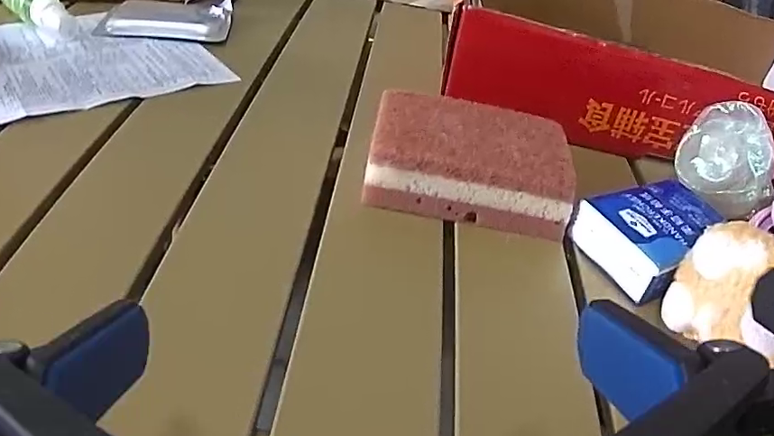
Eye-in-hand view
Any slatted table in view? yes
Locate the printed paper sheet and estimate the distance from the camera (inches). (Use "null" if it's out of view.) (74, 80), 15.1 inches
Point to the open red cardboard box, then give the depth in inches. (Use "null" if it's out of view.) (642, 80), 15.0 inches
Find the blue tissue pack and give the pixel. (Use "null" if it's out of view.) (638, 229)
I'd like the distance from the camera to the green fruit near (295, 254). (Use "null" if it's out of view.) null
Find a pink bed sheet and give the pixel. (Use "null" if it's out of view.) null
